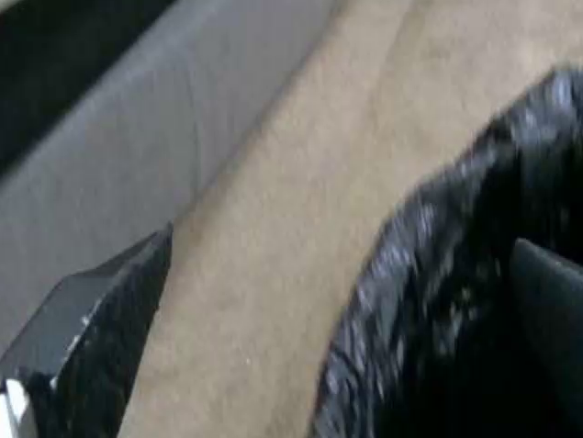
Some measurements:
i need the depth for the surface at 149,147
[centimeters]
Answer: Around 47 cm.
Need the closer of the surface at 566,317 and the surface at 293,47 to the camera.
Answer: The surface at 566,317.
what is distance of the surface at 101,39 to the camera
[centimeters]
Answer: 40 cm, roughly.
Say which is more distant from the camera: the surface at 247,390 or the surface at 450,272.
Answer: It's the surface at 247,390.
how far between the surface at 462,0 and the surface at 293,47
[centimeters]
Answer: Looks like 35 cm.
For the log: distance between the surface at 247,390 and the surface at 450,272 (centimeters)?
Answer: The distance is about 29 cm.
